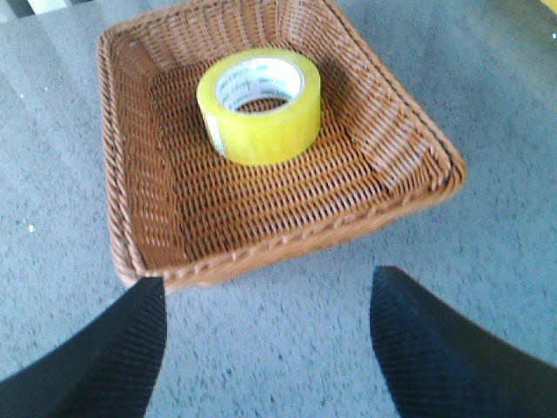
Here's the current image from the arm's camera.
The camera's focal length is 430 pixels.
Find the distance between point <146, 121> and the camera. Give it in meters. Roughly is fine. Close to 0.41 meters.
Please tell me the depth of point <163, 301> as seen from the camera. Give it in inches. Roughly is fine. That's 4 inches.
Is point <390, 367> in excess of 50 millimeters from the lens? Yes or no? yes
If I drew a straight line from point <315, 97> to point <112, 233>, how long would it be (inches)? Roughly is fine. My estimate is 8 inches.
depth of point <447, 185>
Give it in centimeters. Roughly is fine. Approximately 28 centimeters.
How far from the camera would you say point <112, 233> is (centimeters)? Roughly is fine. Looks like 28 centimeters.
